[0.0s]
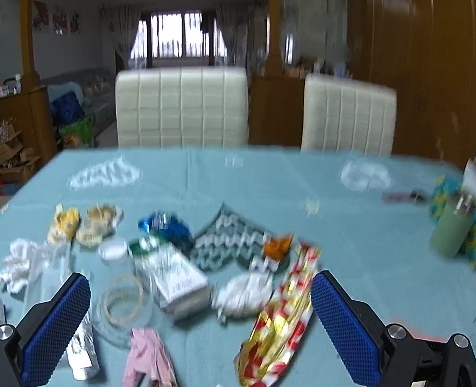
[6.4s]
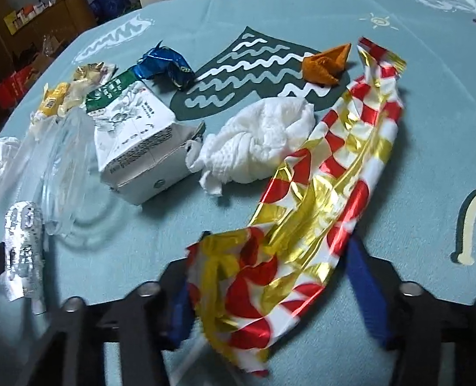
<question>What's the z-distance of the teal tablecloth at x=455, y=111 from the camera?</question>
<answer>About 5.8 in from the camera.</answer>
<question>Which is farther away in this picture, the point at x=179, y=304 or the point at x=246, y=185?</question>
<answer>I'd go with the point at x=246, y=185.</answer>
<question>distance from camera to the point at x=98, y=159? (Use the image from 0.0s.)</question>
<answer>23.7 in or so.</answer>
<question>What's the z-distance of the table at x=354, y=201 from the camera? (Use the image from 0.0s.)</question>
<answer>19.9 in or so.</answer>
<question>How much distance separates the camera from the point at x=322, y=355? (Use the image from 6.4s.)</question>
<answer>Close to 3.8 in.</answer>
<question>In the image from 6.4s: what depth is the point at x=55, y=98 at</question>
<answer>It's roughly 10.2 in from the lens.</answer>
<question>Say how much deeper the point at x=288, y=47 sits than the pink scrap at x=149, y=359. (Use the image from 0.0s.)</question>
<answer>About 84.1 in.</answer>
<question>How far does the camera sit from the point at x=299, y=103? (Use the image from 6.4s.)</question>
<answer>6.1 in, roughly.</answer>
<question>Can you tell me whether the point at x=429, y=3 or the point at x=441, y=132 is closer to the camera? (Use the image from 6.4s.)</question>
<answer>It looks like the point at x=441, y=132 is nearer.</answer>
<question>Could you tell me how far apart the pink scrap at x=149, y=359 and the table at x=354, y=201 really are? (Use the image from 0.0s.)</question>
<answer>18.2 in or so.</answer>
